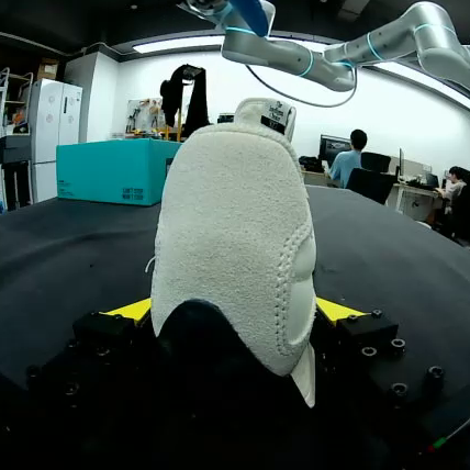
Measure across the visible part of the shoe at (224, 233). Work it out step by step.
Real size ~ 5.1 cm
Edges: (157, 228), (314, 241)
Size in pixels = sqrt((314 - 157)**2 + (241 - 228)**2) = 158 px
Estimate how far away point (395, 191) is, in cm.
256.9
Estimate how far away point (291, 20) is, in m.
2.288
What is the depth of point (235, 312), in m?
0.062
